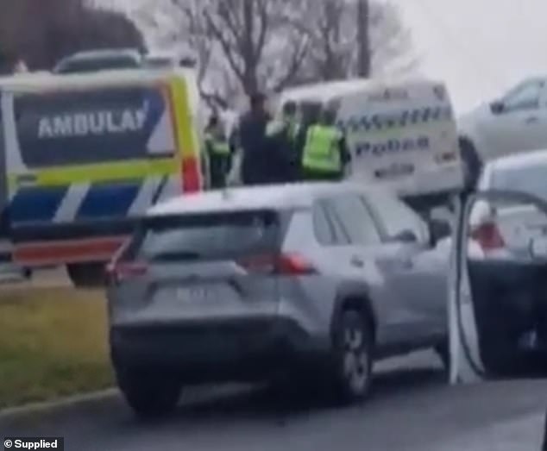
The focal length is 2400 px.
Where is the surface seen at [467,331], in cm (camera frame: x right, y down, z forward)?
(87, 48, 1086)

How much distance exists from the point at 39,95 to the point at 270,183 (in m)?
3.08

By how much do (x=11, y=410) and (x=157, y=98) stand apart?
728cm

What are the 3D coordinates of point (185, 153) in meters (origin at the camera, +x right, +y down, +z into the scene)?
(-0.86, -0.71, 23.72)

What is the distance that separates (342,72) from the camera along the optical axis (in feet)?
180

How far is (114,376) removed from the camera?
18.2 m

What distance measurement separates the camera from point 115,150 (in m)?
24.1

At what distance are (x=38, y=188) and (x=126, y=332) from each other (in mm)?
7884

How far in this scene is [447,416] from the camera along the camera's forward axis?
16.2 metres

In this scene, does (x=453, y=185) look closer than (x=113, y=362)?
No

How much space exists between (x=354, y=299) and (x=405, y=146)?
13757 millimetres

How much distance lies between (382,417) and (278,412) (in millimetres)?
1032

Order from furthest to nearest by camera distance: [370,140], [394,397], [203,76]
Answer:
1. [203,76]
2. [370,140]
3. [394,397]

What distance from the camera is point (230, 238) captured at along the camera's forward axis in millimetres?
16531

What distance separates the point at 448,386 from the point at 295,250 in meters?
2.10

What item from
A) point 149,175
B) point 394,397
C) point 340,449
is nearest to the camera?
point 340,449

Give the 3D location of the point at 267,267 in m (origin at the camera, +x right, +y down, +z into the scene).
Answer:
(-0.04, 0.29, 16.30)

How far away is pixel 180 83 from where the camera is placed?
23688mm

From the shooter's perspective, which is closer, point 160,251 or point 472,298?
point 472,298

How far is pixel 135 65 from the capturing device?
2558 cm

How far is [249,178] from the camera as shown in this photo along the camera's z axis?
26188mm

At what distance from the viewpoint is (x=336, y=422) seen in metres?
16.2
